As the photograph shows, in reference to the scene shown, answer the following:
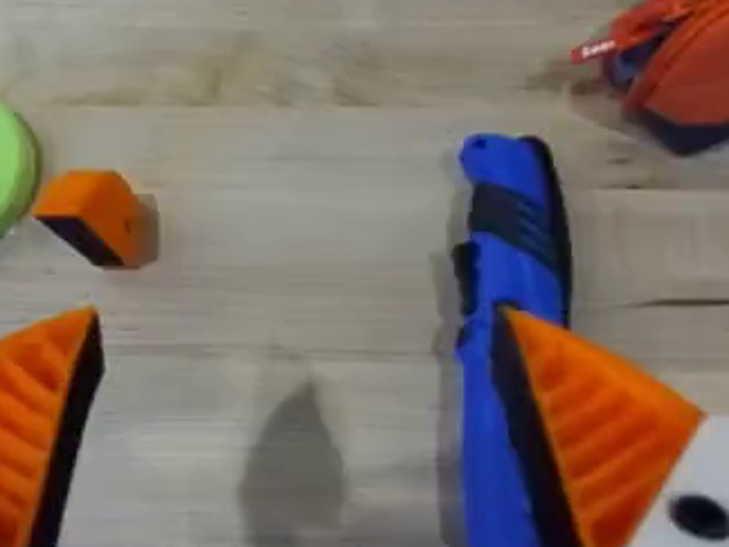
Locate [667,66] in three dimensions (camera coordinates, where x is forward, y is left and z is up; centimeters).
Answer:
(38.0, -13.3, 9.2)

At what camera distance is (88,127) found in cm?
44.1

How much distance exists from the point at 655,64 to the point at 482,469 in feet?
0.645

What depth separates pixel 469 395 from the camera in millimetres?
372

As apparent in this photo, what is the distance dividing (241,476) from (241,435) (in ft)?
0.064

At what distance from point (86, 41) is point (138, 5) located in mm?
36

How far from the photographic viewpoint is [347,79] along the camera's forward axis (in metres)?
0.447

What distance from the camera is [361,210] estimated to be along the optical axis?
0.430 metres

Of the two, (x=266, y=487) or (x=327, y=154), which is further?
(x=327, y=154)

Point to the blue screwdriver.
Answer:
(496, 437)

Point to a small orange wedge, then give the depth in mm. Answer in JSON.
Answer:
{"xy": [93, 217], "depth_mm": 353}

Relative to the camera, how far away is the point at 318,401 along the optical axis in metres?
0.406

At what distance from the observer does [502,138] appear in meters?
0.402

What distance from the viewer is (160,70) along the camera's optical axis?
1.473 feet

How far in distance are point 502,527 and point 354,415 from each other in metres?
0.091

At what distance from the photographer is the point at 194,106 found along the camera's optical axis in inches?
17.47

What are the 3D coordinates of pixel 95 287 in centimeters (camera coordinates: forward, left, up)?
(41.9, 14.1, -0.7)

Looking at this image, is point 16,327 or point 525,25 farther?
point 525,25
